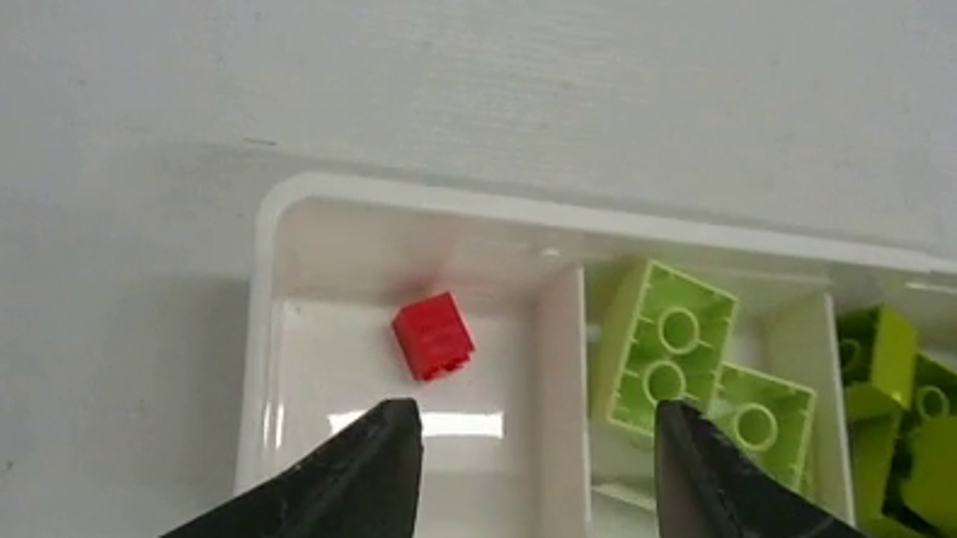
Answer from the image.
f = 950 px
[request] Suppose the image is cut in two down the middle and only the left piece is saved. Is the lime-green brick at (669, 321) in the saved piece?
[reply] no
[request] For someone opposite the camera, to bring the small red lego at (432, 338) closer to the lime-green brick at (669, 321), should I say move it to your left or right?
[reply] left
